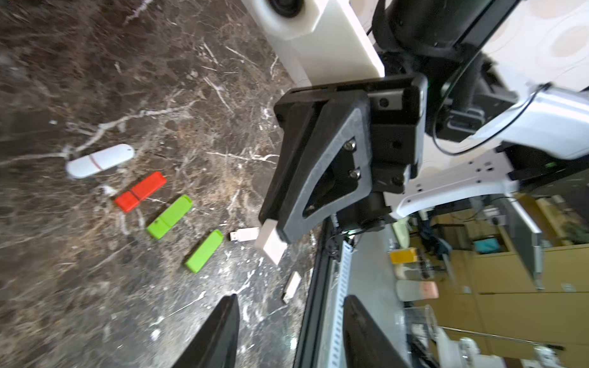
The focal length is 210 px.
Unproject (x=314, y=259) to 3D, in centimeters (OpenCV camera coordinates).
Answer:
(4.2, 15.1, 45.7)

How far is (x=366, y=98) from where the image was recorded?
125 millimetres

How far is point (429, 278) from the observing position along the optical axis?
0.74 metres

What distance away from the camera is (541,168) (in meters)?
0.32

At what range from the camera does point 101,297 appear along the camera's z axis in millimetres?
193

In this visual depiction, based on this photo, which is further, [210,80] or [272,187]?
[210,80]

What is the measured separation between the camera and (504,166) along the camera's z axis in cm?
35.0

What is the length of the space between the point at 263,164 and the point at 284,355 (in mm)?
302

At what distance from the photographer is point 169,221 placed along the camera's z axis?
25.0cm

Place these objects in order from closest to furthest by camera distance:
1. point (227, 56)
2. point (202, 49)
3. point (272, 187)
1. point (272, 187)
2. point (202, 49)
3. point (227, 56)

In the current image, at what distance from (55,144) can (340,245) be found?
0.51m

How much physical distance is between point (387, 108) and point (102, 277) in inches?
10.97

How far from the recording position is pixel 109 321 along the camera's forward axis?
0.19 m

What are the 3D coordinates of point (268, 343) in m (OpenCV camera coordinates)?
(-0.039, 0.223, 0.314)

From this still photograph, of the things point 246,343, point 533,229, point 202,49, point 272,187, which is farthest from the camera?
point 533,229

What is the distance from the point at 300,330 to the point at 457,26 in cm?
41.5

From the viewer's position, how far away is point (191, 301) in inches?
9.84

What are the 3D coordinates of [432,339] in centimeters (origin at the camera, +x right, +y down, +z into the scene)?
(55.1, 58.5, 86.2)

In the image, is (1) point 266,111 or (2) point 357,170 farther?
(1) point 266,111

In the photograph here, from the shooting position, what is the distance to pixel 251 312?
1.004ft

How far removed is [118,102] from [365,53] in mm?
284

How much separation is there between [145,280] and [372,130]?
0.849 ft

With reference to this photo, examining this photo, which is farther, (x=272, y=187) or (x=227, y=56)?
(x=227, y=56)
